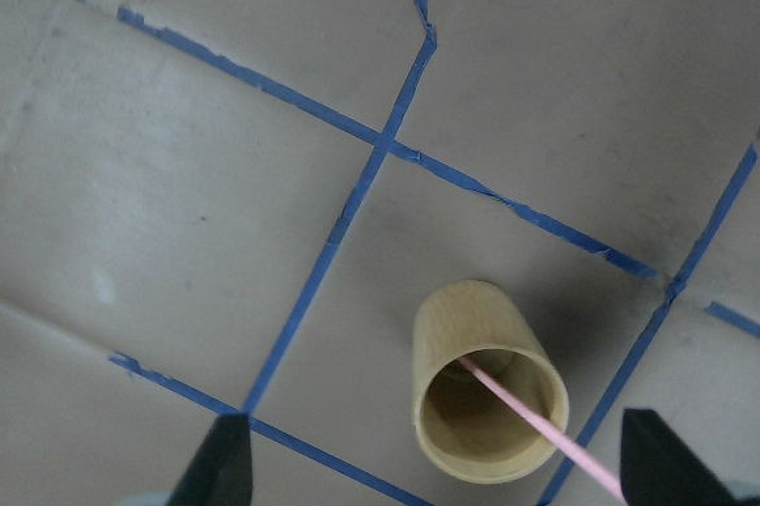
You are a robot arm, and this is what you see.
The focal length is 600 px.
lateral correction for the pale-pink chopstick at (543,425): right
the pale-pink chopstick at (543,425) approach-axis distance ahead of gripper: 6.3 inches
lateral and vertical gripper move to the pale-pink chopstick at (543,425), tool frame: 2.8 inches right, 3.0 inches down
